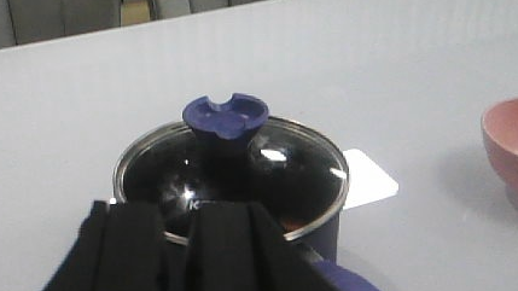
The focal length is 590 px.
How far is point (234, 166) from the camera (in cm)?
40.7
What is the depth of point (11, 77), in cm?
83.0
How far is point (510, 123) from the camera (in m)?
0.540
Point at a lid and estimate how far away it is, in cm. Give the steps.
Location: (287, 167)
Edge pixels: (114, 173), (347, 163)
Apparent size = sqrt((347 - 114)**2 + (173 - 163)**2) = 233 px
Real size ~ 17.1 cm
Depth = focal length * real size / apparent size = 590 * 17.1 / 233 = 43.3 cm
